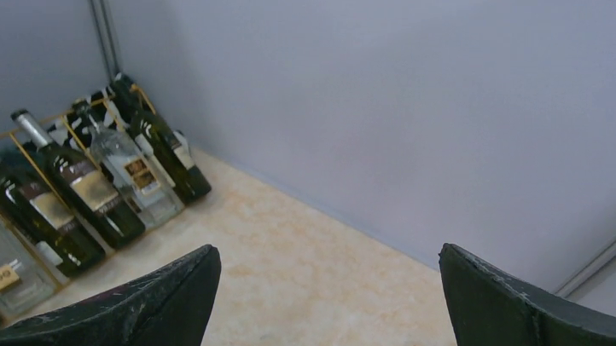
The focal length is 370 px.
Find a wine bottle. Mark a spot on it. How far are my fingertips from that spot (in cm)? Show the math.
Where the fingertips would meet: at (330, 250), depth ≈ 14.9 cm
Wine bottle: at (74, 175), depth ≈ 65.3 cm
Ahead = object depth - fingertip depth = 65.3 - 14.9 = 50.4 cm
Right of the fingertips ≈ -47.1 cm
Down from the fingertips ≈ -6.3 cm
Straight-line distance = sqrt(ahead^2 + right^2 + down^2) = sqrt(50.4^2 + (-47.1)^2 + (-6.3)^2) = 69.3 cm
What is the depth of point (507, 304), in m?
0.091
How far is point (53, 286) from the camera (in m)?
0.635
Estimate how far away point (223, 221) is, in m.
0.841
